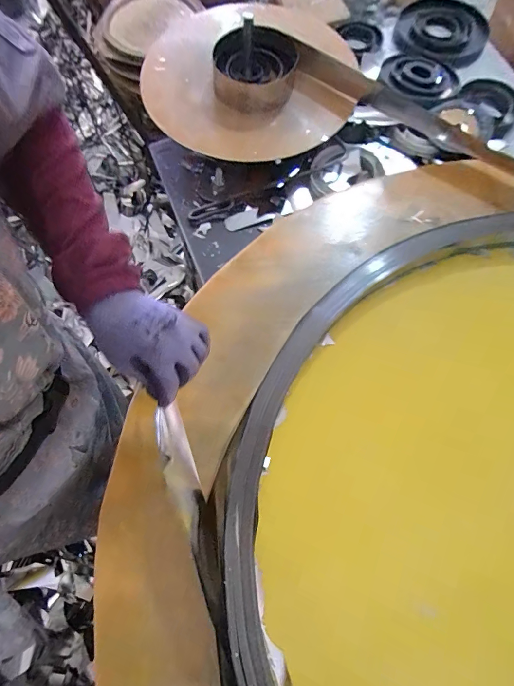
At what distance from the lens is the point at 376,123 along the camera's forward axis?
2.311ft

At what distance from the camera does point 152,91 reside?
0.661m

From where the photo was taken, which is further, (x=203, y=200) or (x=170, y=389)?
(x=203, y=200)

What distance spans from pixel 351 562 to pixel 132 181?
1746mm

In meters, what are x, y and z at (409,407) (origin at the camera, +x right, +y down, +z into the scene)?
(0.214, 0.097, 0.501)

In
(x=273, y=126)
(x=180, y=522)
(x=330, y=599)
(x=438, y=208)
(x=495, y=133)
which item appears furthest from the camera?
(x=495, y=133)

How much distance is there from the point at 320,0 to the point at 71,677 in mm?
2584

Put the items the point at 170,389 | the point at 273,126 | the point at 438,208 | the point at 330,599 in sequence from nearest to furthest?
the point at 170,389, the point at 330,599, the point at 438,208, the point at 273,126

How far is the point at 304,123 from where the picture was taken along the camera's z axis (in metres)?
0.672

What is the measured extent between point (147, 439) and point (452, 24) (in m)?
1.010

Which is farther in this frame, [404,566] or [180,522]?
[404,566]

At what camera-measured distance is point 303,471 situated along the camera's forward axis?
53.3cm

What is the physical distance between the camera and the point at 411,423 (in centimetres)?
50.1

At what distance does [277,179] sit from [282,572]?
66.0 centimetres

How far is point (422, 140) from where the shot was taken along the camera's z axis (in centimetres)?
69.3

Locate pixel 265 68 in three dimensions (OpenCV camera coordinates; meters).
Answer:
(0.009, -0.486, 0.693)

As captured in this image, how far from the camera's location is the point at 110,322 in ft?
1.012

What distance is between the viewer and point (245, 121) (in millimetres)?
669

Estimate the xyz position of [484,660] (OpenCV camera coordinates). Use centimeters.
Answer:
(27.1, 38.2, 38.8)

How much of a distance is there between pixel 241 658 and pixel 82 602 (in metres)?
0.952

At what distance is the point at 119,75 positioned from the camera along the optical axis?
1.228 metres

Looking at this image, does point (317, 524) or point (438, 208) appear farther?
point (438, 208)

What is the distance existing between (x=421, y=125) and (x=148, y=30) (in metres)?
1.174
